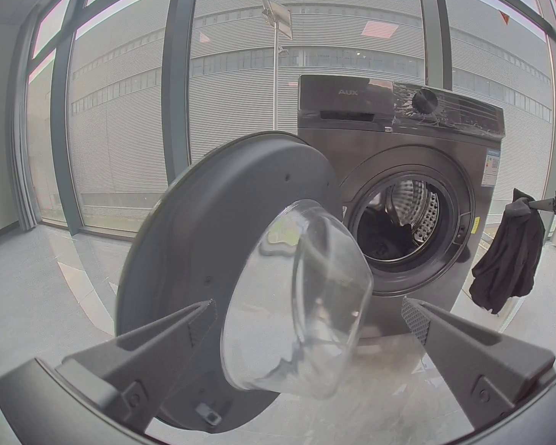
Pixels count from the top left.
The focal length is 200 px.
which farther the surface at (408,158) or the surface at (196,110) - The surface at (196,110).
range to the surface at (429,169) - 40 cm.
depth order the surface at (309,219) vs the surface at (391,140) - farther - The surface at (391,140).
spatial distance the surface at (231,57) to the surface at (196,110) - 37 cm.
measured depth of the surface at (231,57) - 90 cm.
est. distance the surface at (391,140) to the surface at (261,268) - 40 cm.
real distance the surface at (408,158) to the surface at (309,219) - 34 cm.
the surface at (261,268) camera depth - 20 cm.
